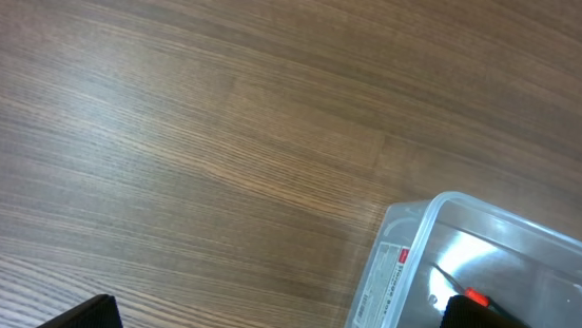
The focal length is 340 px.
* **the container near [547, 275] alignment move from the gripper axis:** Right by 30 cm, down by 18 cm
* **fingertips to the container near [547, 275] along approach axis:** 23 cm
